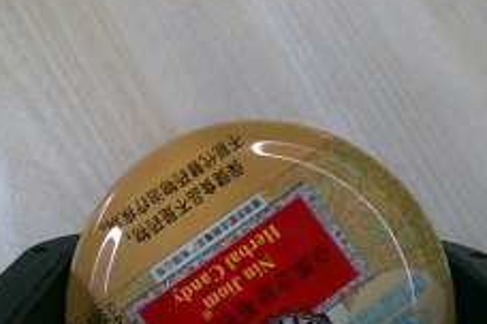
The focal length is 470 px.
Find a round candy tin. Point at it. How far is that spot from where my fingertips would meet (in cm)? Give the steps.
Where the fingertips would meet: at (241, 254), depth ≈ 11.2 cm
Round candy tin: at (259, 299), depth ≈ 7.1 cm
Ahead = object depth - fingertip depth = 7.1 - 11.2 = -4.1 cm
Right of the fingertips ≈ 0.0 cm
Down from the fingertips ≈ 0.5 cm
Straight-line distance = √(ahead² + right² + down²) = √((-4.1)² + 0.0² + 0.5²) = 4.1 cm
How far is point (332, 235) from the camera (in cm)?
7.3
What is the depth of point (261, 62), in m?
0.113
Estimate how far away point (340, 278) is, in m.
0.072
